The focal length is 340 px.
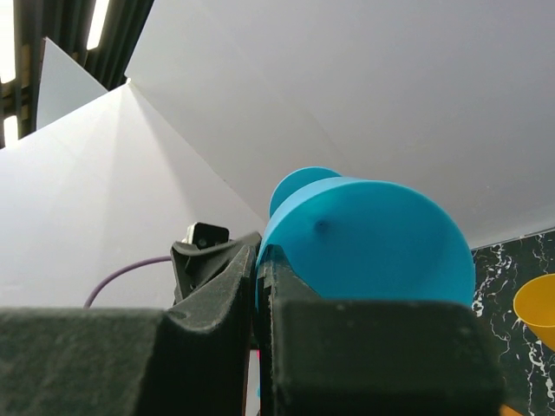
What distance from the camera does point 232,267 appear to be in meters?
0.111

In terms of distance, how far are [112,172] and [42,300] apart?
0.364 m

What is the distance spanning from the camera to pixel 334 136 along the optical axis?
0.856m

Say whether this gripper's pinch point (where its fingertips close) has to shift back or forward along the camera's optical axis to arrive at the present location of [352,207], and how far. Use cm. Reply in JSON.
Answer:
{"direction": "forward", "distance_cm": 1.8}

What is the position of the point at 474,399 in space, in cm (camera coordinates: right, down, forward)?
(1.7, 1.6, 2.9)

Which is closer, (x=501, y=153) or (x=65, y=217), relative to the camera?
(x=501, y=153)

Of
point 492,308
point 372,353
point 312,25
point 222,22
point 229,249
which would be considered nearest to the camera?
point 372,353

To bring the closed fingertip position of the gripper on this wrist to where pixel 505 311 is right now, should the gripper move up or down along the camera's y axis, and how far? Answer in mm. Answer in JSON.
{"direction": "down", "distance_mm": 167}

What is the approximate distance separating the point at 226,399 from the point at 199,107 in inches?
39.98

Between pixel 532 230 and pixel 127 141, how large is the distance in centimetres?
105.4

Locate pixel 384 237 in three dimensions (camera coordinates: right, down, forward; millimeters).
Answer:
(52, 13, 167)

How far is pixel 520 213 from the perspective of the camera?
0.729 metres

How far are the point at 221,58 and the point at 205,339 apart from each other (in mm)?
926

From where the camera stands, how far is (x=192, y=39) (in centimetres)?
86.5

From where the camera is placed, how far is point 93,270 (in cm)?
84.4

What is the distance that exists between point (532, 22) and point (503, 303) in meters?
0.486

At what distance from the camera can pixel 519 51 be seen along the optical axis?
571 mm

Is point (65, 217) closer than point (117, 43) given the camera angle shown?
Yes

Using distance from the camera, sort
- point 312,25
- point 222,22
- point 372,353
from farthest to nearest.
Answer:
point 222,22 → point 312,25 → point 372,353

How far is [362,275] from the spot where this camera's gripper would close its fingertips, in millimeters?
60

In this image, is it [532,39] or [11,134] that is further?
[11,134]

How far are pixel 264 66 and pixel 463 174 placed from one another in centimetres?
52.6

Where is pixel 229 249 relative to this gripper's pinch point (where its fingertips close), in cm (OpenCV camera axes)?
(-2.8, 1.1, 10.1)

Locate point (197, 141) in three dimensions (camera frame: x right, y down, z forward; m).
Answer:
(-0.259, -0.223, 1.093)

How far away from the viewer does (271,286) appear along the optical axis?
0.095 meters

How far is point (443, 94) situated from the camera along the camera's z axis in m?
0.673

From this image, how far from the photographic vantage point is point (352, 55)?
716mm
